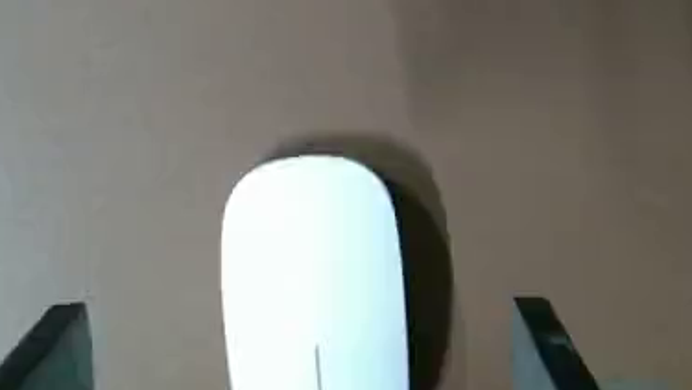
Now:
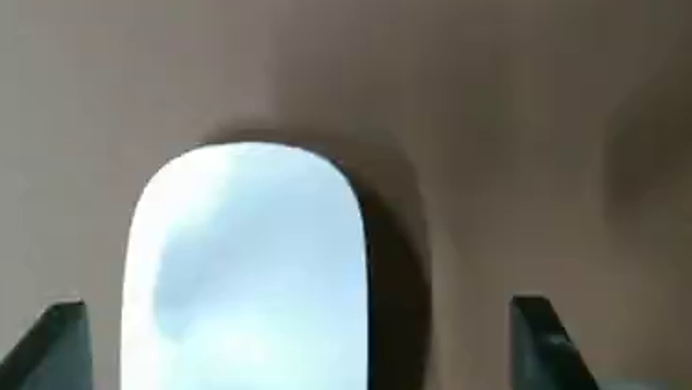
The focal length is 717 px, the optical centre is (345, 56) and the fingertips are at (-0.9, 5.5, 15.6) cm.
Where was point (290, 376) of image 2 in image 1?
[344, 335]
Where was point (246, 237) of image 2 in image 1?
[309, 230]
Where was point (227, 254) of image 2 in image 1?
[296, 243]
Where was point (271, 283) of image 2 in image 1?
[326, 265]
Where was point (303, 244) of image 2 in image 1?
[349, 235]
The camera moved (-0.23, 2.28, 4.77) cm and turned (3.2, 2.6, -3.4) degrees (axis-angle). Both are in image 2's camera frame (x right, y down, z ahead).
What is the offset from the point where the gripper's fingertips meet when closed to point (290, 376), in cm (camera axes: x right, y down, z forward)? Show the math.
In image 1: (344, 335)
Lens distortion: small
With the camera's turn undone = (344, 335) rotated by (-3.2, -2.6, 3.4) degrees = (293, 381)
Parallax in y = 381 - 376 = 5 px, too small to triangulate
Estimated depth ≈ 16.4 cm
Right of the camera = (x - centre x) * depth / focal length = (290 - 345) * 16.4 / 717 = -1.3 cm
Down from the camera = (y - centre y) * depth / focal length = (376 - 56) * 16.4 / 717 = 7.3 cm
Offset = (right, down, depth) - fingertips = (-1.3, 7.3, 16.4) - (-0.9, 5.5, 15.6) = (-0.4, 1.8, 0.8) cm
Would closing now pinch that exact spot? no
